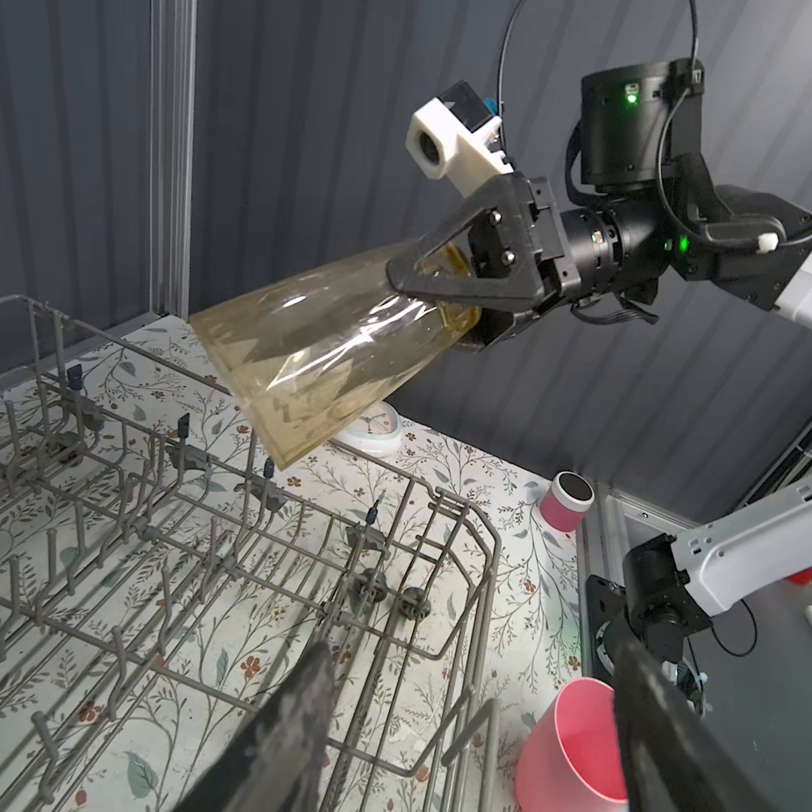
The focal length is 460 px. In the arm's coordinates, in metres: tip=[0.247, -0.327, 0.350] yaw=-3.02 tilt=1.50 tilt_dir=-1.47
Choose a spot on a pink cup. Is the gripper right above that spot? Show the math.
Pink cup: at (568, 768)
Where the gripper would land: below the image
Offset right in the image ≈ 0.154 m
Offset up in the image ≈ 0.098 m
Image right, in the arm's axes = (cos(yaw), sin(yaw)) = (cos(-3.02), sin(-3.02)) = (-0.993, -0.121)
Image up, in the arm's axes = (-sin(yaw), cos(yaw)) = (0.121, -0.993)
Move = offset right × image right + offset up × image up = 0.154 × (-0.993, -0.121) + 0.098 × (0.121, -0.993) = (-0.141, -0.116) m
Goal = tip + move = (0.247, -0.327) + (-0.141, -0.116) = (0.106, -0.443) m
Distance to move = √((-0.141)² + (-0.116)²) = 0.183 m
Lined up (within 0.02 m)? 0.183 ≥ 0.02, so no
